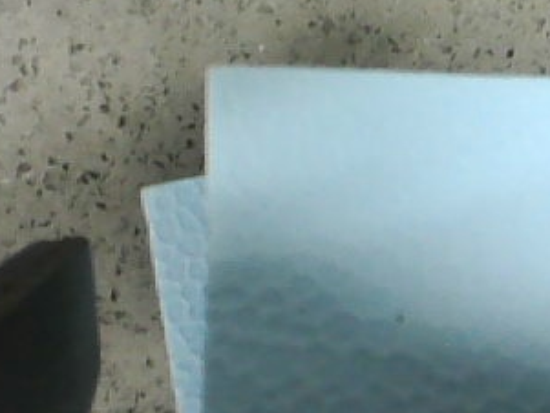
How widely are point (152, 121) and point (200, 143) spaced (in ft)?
0.041

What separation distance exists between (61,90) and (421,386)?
150mm

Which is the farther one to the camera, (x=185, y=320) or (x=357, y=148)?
(x=185, y=320)

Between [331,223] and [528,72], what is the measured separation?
15.0 cm

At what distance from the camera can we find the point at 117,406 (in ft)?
0.713

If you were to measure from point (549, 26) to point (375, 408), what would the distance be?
16.5 centimetres

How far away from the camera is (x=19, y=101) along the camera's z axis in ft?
0.723

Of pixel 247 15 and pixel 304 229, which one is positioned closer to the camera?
pixel 304 229

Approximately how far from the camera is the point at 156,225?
6.33 inches

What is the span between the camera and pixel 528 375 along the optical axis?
3.76 inches

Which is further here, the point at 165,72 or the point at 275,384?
the point at 165,72

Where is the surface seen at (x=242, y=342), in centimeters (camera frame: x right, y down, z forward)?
(-0.3, 1.4, 9.6)

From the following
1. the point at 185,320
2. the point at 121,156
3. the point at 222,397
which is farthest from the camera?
the point at 121,156

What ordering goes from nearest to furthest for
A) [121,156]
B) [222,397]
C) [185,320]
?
1. [222,397]
2. [185,320]
3. [121,156]

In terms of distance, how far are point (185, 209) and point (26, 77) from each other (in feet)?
0.265

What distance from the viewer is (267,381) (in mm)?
95

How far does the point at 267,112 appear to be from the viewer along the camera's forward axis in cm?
9.8

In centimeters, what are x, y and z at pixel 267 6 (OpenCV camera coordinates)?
(-0.2, -5.1, 22.6)

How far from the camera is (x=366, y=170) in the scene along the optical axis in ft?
0.320

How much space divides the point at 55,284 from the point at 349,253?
1.21 inches

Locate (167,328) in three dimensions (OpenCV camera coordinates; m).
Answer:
(-0.018, 0.020, 0.160)

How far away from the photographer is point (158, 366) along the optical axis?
0.219m

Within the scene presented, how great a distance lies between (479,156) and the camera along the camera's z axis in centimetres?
9.8
